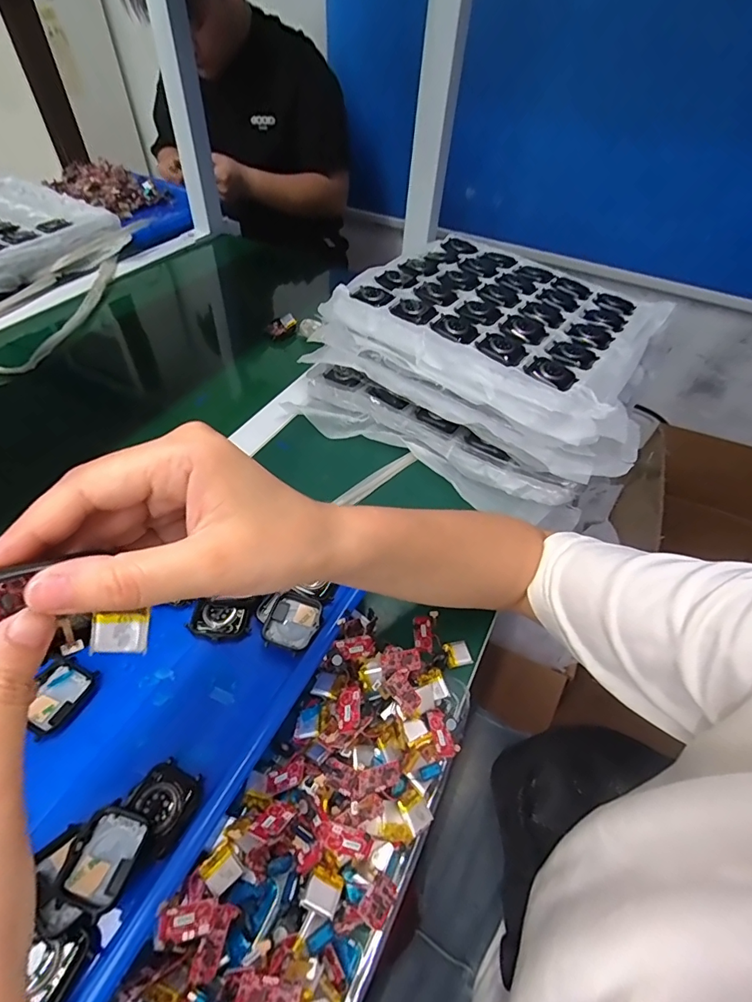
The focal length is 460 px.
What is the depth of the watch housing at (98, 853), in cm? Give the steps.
Edges: (122, 809), (80, 907)
Real size ~ 5.8 cm
Size in the image = sqrt((122 - 80)**2 + (907 - 809)**2) = 107 px
Distance from the camera = focal length * real size / size in the image = 460 * 5.8 / 107 = 24.9 cm
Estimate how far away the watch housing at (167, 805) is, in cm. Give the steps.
Edges: (198, 776), (143, 863)
Real size ~ 6.0 cm
Size in the image = sqrt((198 - 143)**2 + (863 - 776)**2) = 103 px
Distance from the camera = focal length * real size / size in the image = 460 * 6.0 / 103 = 26.8 cm
